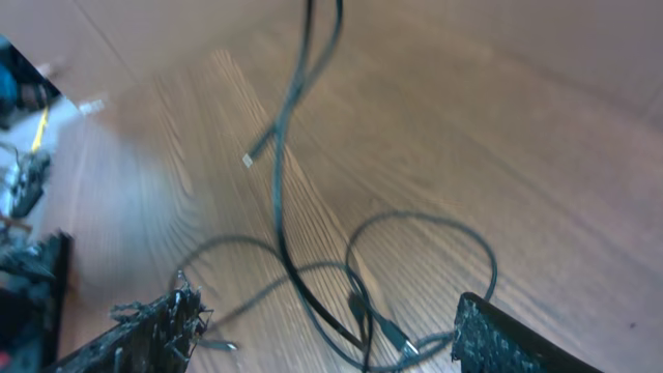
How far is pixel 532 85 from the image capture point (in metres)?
0.471

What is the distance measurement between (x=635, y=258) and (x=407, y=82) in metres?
0.371

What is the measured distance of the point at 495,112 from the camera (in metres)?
0.458

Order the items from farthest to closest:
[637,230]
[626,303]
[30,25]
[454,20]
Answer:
1. [30,25]
2. [454,20]
3. [637,230]
4. [626,303]

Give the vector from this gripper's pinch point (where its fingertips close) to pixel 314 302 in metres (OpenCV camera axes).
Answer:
(-0.015, 0.089, 0.261)

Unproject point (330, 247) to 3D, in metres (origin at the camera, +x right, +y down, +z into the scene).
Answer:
(0.003, 0.073, 0.393)

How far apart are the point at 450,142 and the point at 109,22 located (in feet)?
2.505

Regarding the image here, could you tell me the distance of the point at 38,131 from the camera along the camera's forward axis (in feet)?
9.540

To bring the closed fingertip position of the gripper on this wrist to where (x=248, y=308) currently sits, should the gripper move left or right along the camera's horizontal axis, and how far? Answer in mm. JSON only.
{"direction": "left", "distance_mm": 89}

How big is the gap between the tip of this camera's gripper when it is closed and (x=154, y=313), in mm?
44

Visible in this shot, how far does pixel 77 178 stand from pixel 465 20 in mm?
769

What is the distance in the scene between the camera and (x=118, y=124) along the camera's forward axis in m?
0.715

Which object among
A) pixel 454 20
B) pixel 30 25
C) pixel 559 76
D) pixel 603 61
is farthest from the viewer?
pixel 30 25

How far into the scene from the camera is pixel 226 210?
1.553 feet

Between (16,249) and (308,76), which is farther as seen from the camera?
(308,76)

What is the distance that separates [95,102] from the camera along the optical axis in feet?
2.677

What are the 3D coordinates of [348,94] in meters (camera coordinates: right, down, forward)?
(0.033, -0.152, 0.567)

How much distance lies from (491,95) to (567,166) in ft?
0.497

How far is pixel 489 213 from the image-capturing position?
36.7 centimetres

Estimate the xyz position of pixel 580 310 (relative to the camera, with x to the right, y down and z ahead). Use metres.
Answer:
(0.219, 0.109, 0.289)

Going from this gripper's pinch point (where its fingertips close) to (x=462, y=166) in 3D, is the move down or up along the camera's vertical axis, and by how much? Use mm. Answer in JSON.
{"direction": "up", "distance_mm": 58}

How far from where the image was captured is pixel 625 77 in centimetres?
39.6

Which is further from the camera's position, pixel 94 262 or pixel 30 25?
pixel 30 25

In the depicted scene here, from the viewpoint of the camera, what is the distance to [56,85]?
2.508 ft

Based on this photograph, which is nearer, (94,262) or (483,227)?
(483,227)

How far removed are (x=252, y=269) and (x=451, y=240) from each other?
0.755 feet

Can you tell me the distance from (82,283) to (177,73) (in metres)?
0.526
